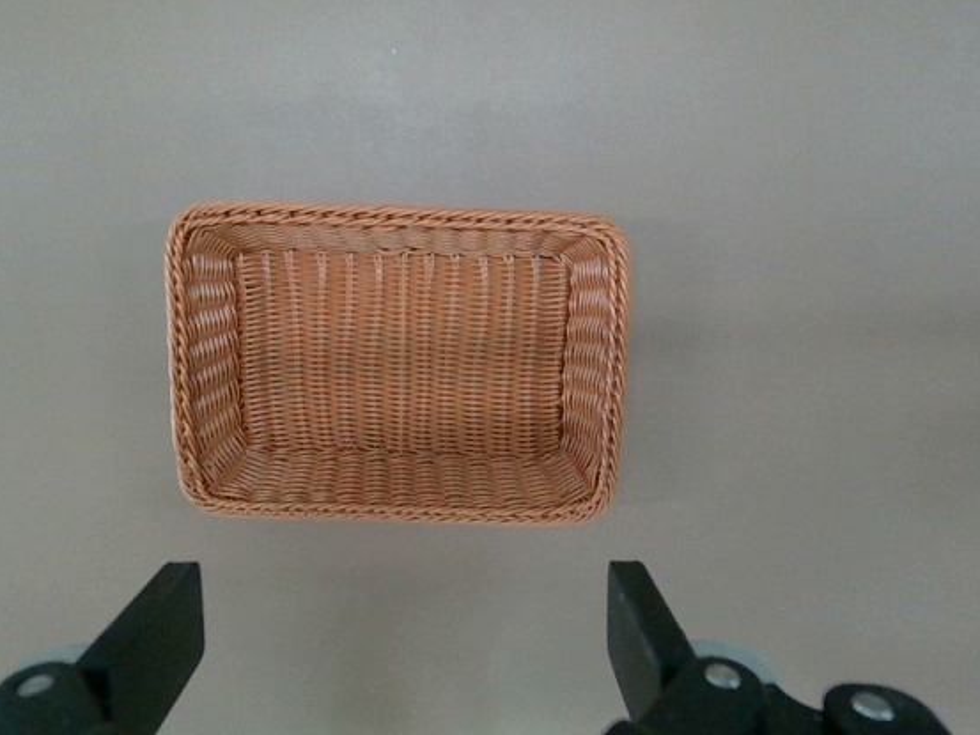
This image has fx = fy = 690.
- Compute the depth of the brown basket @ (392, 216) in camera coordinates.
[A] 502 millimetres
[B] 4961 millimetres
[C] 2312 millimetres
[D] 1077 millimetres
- [A]
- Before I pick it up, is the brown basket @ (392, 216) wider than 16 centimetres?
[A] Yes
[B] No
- [A]
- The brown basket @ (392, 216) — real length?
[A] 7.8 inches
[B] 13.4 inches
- [B]
